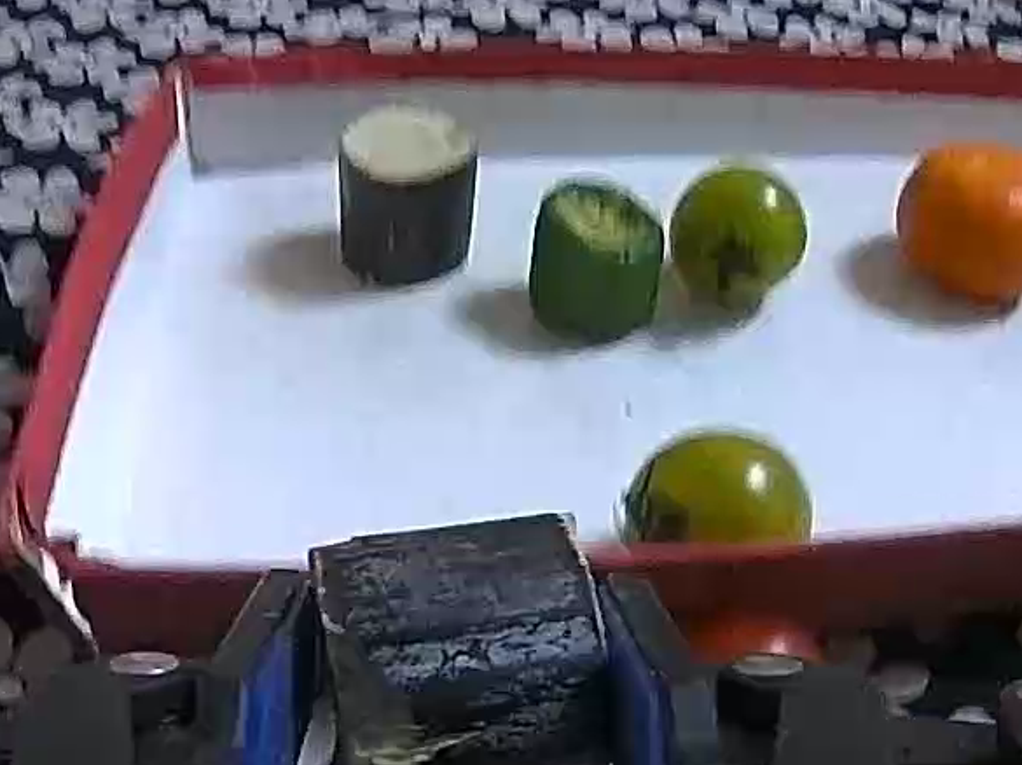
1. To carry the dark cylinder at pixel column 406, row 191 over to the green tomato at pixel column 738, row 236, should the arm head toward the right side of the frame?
Yes.
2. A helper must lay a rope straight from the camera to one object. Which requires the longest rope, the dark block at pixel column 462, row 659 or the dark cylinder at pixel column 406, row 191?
The dark cylinder.
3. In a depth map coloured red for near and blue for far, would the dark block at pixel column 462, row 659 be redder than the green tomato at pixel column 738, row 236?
Yes.
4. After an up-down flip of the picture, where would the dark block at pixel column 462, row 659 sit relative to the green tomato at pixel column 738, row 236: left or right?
Left.
